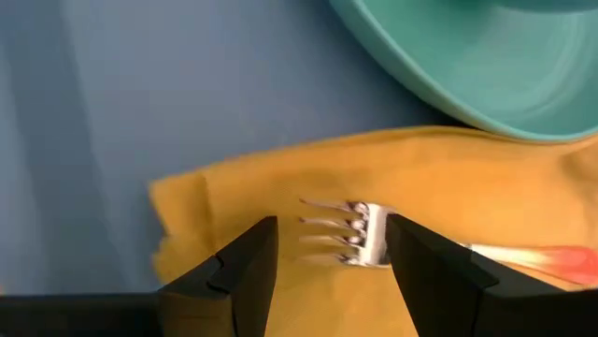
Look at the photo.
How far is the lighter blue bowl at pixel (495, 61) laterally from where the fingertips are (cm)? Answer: About 9.2 cm right.
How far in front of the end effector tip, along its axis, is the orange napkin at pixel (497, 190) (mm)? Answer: I'd say 39 mm.
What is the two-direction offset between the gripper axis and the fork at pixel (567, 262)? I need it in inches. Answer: Shift 5.1 in right and 1.7 in down.
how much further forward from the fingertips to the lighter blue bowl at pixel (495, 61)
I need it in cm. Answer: The lighter blue bowl at pixel (495, 61): 7.3 cm.
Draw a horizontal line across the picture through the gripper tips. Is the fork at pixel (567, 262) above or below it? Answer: The fork at pixel (567, 262) appears below the gripper tips in the picture.
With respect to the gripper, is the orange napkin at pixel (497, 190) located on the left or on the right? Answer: Looks like right.
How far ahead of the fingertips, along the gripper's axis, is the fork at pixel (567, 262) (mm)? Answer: Approx. 37 mm.
